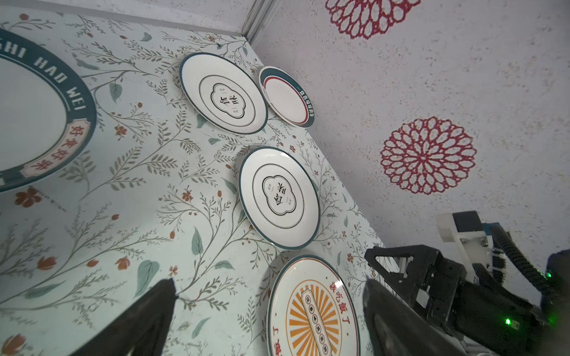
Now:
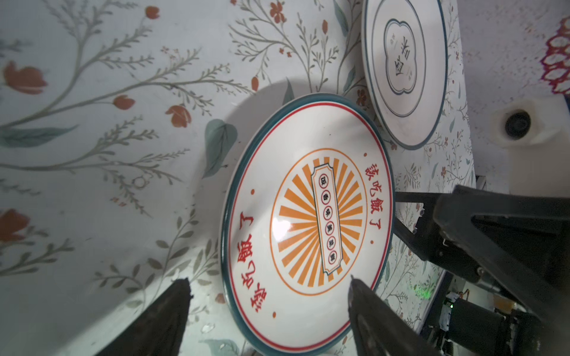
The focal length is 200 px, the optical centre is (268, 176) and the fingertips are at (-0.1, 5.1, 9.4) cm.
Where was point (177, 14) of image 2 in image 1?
[128, 214]
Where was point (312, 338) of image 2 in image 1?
out of view
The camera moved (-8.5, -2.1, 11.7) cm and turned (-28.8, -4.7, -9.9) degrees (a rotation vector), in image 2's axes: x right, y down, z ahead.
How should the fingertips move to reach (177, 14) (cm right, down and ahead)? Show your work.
In image 1: (128, 214)
Lens distortion: small, but non-square pixels can throw off triangulation
Estimated depth ≈ 10.4 cm
Right of the camera ≈ -4.7 cm
Down from the camera ≈ -8.0 cm
From the fingertips = (right, down, depth) - fingertips = (-4.7, -8.0, 10.4) - (-0.1, 5.1, 9.4) = (-4.6, -13.1, 1.0) cm
Would the fingertips close on that exact spot? no
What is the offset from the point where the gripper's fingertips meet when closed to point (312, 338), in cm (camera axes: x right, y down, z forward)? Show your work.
In image 1: out of view, so can't triangulate
Estimated depth ≈ 15.0 cm
Right of the camera ≈ 3.4 cm
Down from the camera ≈ 11.4 cm
From the fingertips = (right, down, depth) - fingertips = (3.4, 11.4, 15.0) - (-0.1, 5.1, 9.4) = (3.5, 6.3, 5.6) cm
Would the fingertips close on that exact spot? no
